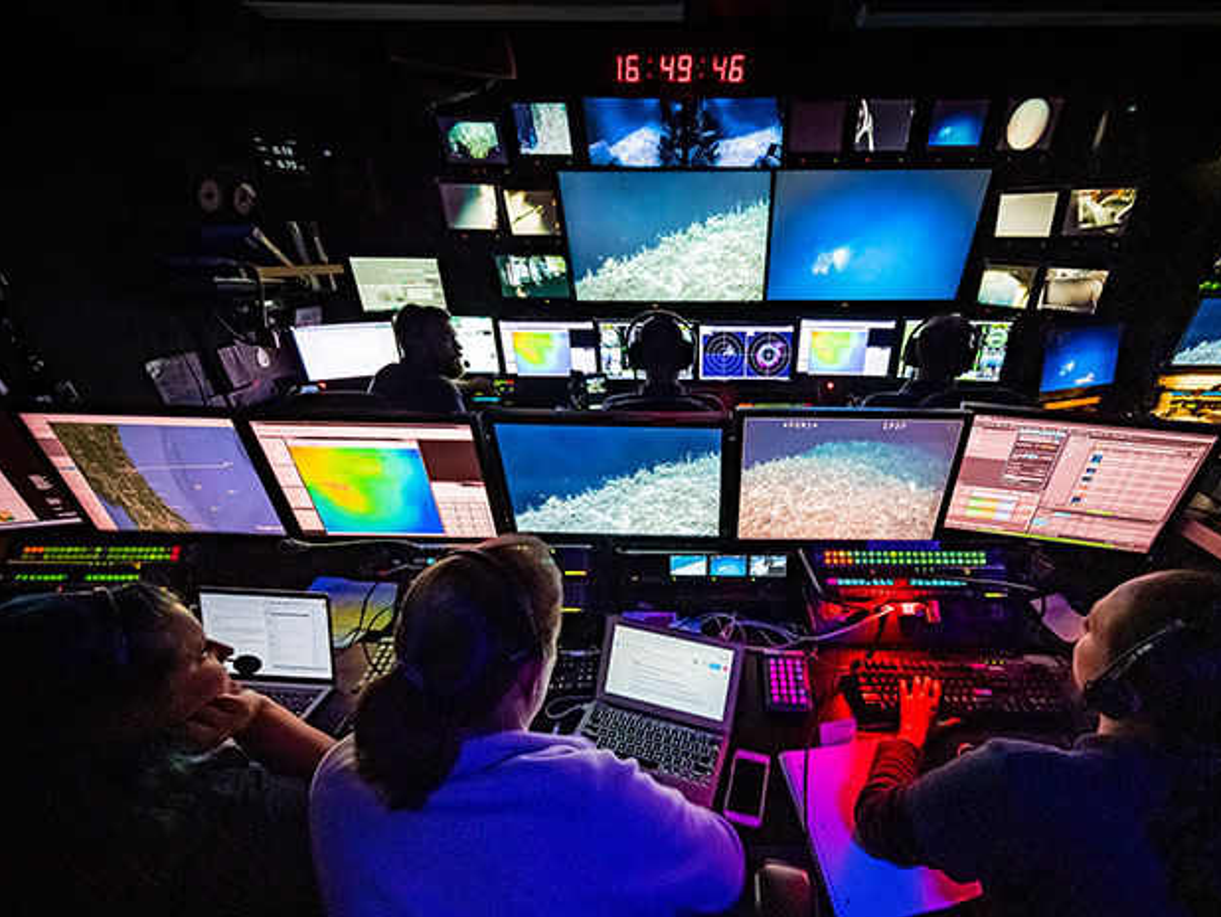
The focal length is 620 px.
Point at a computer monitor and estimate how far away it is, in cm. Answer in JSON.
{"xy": [157, 473], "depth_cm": 126.6}
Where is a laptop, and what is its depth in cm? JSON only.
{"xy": [666, 704], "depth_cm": 113.4}
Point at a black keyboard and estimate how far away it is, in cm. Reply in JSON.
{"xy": [965, 688], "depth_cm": 115.5}
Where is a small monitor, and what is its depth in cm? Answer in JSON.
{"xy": [1075, 479], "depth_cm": 125.1}
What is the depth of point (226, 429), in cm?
121.7
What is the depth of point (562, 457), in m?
1.213
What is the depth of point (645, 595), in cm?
135.0
